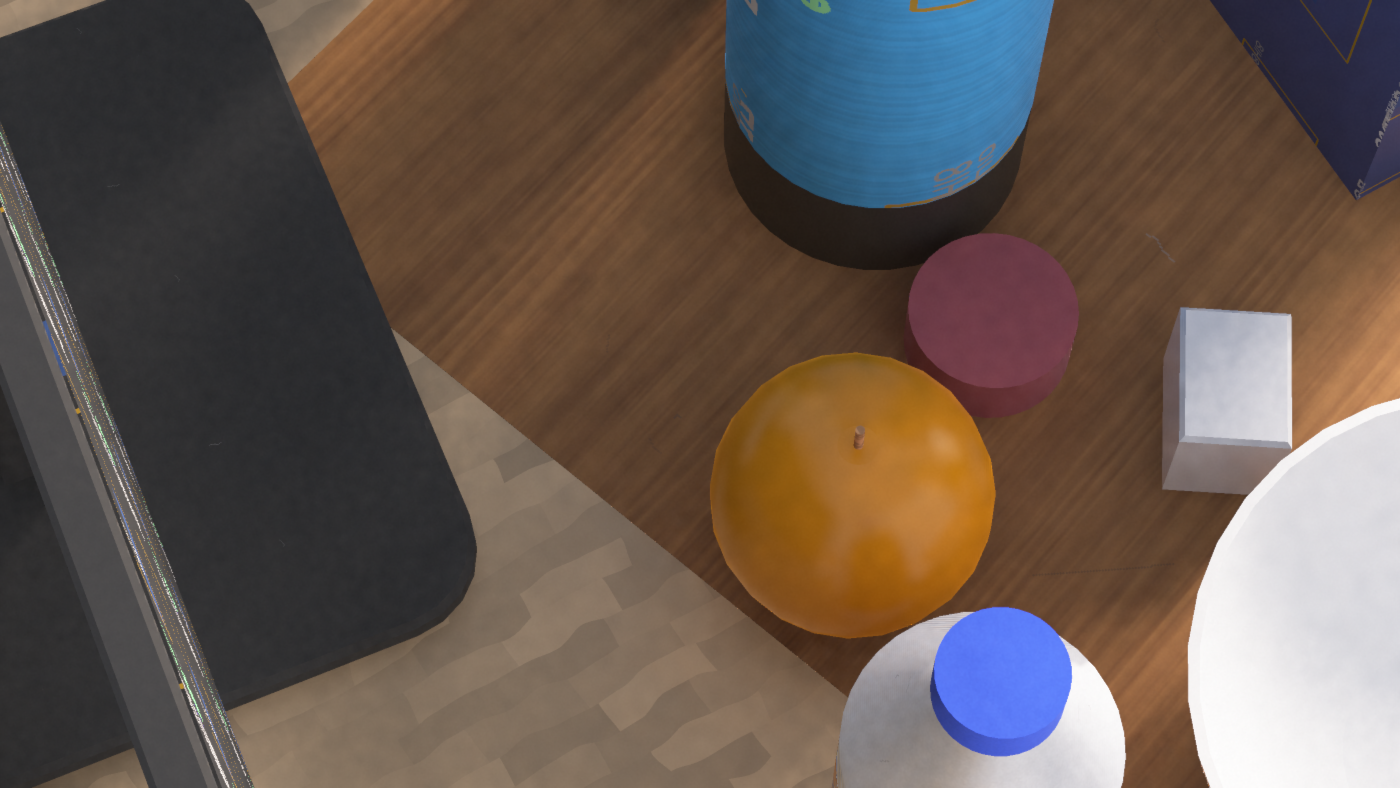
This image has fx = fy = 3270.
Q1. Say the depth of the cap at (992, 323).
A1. 0.914m.

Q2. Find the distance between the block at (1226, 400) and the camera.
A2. 0.888m.

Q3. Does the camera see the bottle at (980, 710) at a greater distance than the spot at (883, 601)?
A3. No.

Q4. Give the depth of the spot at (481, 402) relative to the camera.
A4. 0.928m.

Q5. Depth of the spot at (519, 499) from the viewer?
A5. 0.916m.

